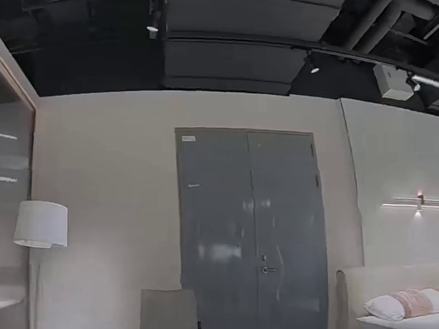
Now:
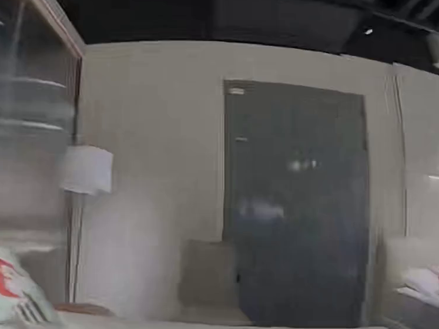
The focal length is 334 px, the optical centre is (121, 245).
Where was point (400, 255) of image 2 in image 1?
[360, 285]
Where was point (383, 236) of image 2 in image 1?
[342, 268]
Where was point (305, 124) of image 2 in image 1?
[257, 166]
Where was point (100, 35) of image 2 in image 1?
[53, 87]
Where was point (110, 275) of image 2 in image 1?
[71, 328]
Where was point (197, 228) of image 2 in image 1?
[155, 278]
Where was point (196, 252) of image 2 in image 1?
[155, 301]
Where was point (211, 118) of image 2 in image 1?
[164, 167]
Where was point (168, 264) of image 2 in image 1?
[128, 314]
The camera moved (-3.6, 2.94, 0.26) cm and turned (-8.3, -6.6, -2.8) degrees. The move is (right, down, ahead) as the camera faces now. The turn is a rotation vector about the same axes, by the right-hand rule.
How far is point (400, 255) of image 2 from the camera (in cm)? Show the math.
In image 1: (360, 285)
Lens distortion: too large to triangulate
Depth by eye ≈ 230.7 cm
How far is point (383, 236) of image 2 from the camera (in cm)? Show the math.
In image 1: (342, 268)
Lens distortion: too large to triangulate
Depth by eye ≈ 248.5 cm
